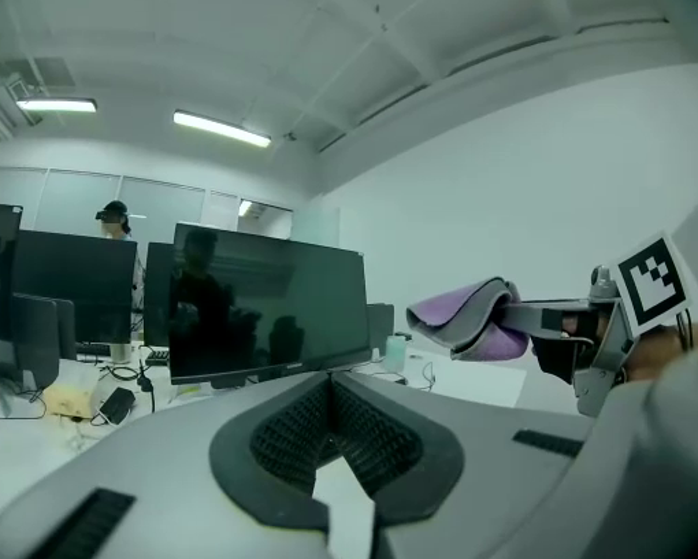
Prompt: What is the direct line distance between the surface at x=226, y=365 and the surface at x=393, y=224 (centimeters)? Digits only.
Response: 216.9

Prompt: how much farther is the surface at x=393, y=224 compared to the surface at x=204, y=354
(in centimeters) Digits only.
Response: 186.8

Prompt: At what distance from the camera does the surface at x=333, y=196 appear (centimeters)? Digits only.
Response: 316.5

Prompt: Compute the depth of the surface at x=285, y=274 in camera coordinates. (in centimeters) Digits only.
Response: 57.9

Prompt: which is deeper the surface at x=221, y=126 or the surface at x=226, y=365
Response: surface at x=221, y=126

Prompt: Now find how far the surface at x=173, y=399 is from the surface at x=204, y=354. (in centimeters) Digits only.
Response: 21.7

